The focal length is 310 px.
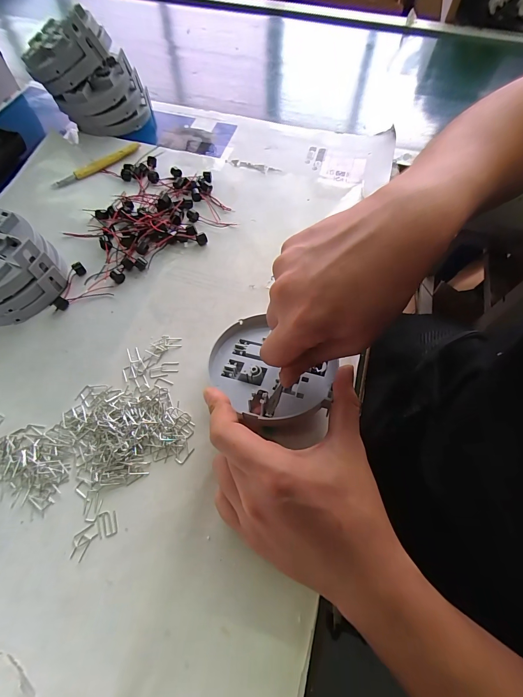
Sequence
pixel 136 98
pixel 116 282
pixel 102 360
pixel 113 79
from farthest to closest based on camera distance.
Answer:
pixel 136 98 → pixel 113 79 → pixel 116 282 → pixel 102 360

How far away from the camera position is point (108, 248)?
0.34m

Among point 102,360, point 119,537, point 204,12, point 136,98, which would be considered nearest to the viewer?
point 119,537

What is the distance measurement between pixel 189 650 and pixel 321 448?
150 millimetres

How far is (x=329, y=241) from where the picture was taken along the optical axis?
0.19 metres

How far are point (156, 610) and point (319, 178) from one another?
0.46 m

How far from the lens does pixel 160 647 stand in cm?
19.4

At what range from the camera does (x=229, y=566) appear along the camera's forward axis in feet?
0.70

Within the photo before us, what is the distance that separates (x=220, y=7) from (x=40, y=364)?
2.751 feet

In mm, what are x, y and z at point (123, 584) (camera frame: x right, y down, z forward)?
(-93, 158, 209)

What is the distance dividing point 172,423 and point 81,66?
1.434 feet

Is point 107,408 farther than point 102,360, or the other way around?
point 102,360

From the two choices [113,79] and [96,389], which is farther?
[113,79]

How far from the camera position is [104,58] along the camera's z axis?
38.8 cm

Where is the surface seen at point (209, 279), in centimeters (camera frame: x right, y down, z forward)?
(-5.5, -7.3, 32.6)

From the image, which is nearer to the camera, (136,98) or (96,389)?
(96,389)

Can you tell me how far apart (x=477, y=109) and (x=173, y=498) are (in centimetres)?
37.4

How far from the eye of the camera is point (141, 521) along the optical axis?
227 mm

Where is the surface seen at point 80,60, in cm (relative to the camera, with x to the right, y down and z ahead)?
(-21.4, -34.0, 36.8)

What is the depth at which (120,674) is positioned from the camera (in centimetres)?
18.9

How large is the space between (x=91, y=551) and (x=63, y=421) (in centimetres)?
10.0

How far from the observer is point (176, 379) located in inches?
10.89

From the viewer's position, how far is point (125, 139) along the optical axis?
431 millimetres
